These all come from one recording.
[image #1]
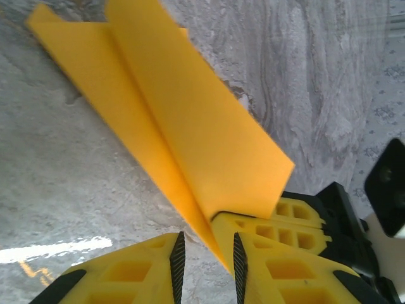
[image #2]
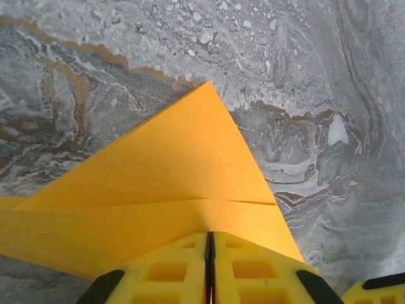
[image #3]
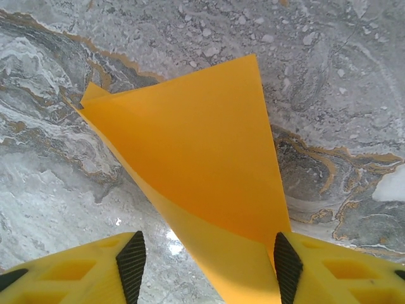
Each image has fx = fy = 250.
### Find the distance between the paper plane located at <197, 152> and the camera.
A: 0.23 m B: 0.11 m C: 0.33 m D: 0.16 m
B

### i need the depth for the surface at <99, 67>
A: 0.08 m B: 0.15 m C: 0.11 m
C

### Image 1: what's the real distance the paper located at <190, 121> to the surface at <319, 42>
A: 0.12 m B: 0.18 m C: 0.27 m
C

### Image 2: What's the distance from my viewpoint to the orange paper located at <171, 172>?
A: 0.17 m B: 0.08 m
B

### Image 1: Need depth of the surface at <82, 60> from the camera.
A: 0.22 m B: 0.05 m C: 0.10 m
C

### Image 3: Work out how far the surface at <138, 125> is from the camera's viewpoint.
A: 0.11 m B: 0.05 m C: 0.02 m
A

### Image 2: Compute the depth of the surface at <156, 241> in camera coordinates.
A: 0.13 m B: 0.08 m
B

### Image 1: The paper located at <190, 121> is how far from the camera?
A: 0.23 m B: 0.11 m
B

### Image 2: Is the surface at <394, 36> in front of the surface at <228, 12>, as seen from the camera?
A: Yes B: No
B

